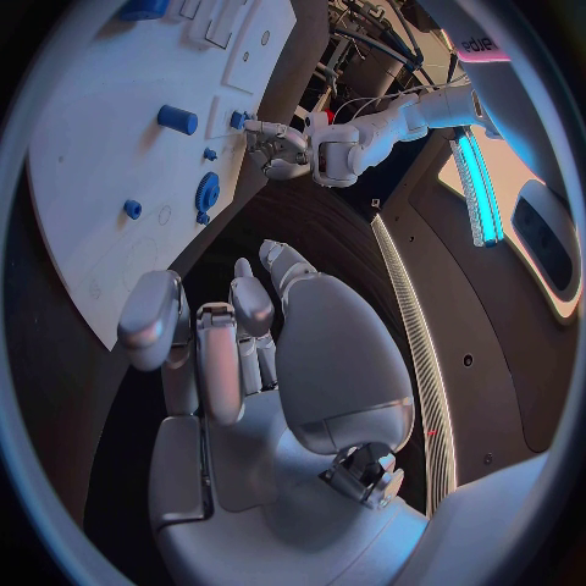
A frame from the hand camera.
From the camera's viewpoint, the farther of the surface at (318,228) and the surface at (393,158) is the surface at (393,158).
The photo places the surface at (401,195) at a depth of 228 cm.
The distance from the camera to the surface at (243,145) is 31 cm.
The distance from the surface at (393,158) to the surface at (318,228) is 229 cm.
The surface at (398,242) sits 210 cm from the camera.
The surface at (388,261) appears at a camera distance of 219 cm.
